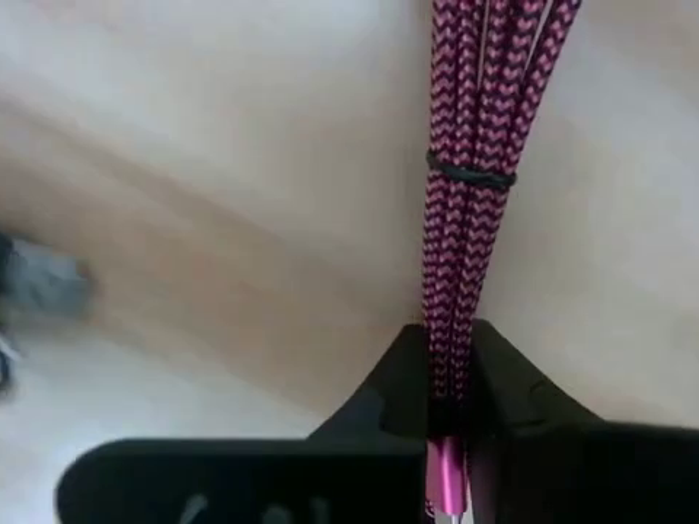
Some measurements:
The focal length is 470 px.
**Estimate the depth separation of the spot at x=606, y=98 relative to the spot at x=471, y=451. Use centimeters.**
roughly 3.1 cm

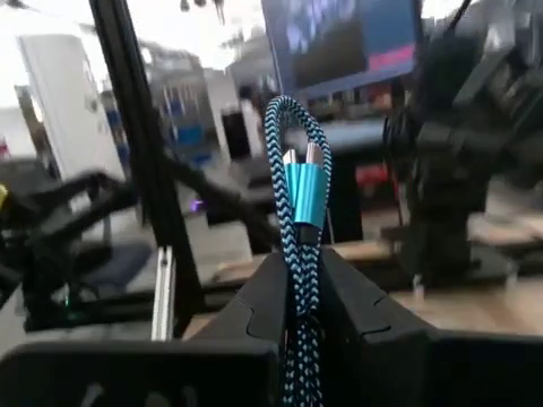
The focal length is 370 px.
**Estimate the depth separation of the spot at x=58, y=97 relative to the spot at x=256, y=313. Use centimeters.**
roughly 354.1 cm

